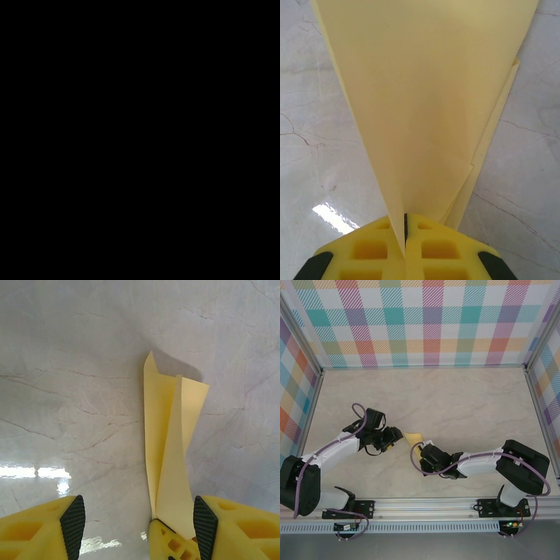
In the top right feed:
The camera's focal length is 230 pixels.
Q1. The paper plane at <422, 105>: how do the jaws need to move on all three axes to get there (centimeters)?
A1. 1 cm to the right, then 4 cm up, then 3 cm forward

